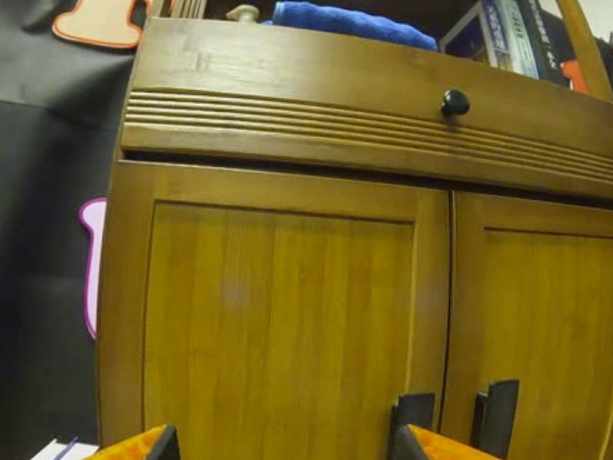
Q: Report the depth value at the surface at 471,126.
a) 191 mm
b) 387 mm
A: b) 387 mm
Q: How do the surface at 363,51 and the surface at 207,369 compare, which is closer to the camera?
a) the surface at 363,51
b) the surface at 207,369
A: b) the surface at 207,369
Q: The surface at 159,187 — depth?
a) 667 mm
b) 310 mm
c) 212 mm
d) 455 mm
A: b) 310 mm
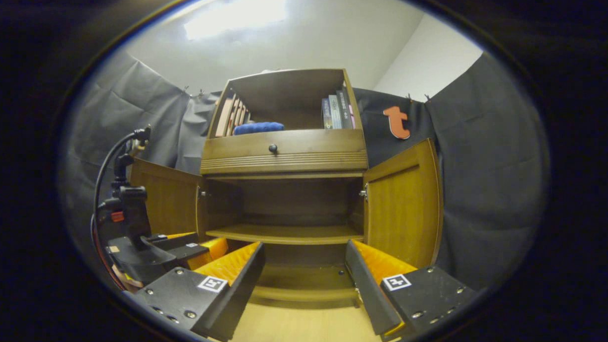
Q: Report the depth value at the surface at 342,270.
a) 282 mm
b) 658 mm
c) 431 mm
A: b) 658 mm
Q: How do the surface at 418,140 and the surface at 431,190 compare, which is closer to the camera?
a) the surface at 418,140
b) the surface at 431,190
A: b) the surface at 431,190
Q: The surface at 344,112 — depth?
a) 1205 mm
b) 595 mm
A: b) 595 mm
